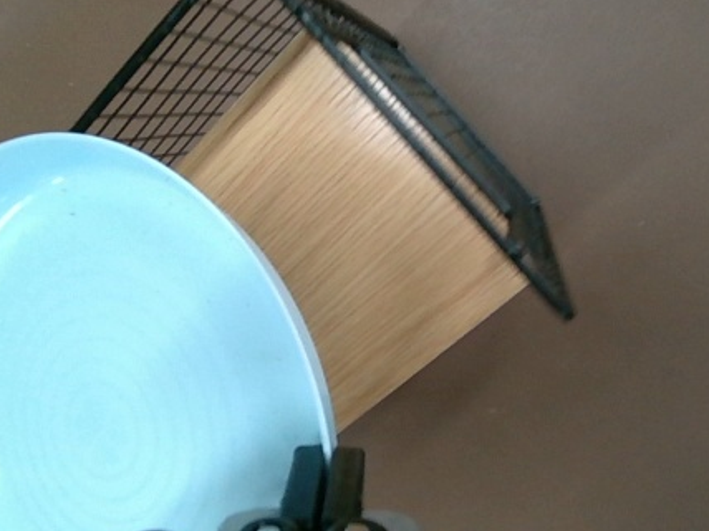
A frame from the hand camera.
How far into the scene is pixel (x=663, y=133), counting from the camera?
about 0.405 m
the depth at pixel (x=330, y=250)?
about 0.307 m
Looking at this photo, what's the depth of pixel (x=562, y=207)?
about 0.431 m
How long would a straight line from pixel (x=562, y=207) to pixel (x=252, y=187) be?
about 0.226 m
